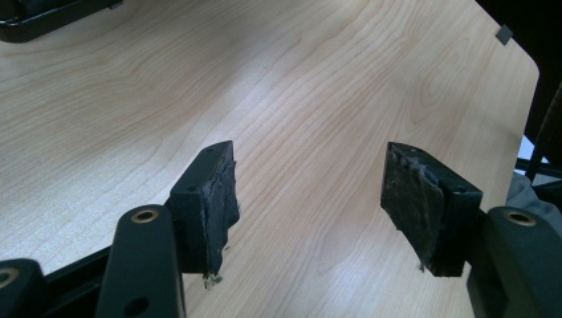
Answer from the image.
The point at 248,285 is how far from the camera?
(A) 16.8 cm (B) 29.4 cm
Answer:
(A)
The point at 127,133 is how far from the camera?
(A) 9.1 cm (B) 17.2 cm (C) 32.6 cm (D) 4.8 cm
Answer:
(B)
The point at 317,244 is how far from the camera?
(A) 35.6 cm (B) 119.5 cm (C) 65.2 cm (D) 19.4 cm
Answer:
(D)
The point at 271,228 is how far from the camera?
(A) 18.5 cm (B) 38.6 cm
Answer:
(A)
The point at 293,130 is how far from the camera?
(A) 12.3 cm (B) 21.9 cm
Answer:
(B)
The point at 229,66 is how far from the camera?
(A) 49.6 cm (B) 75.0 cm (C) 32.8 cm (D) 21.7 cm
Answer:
(D)
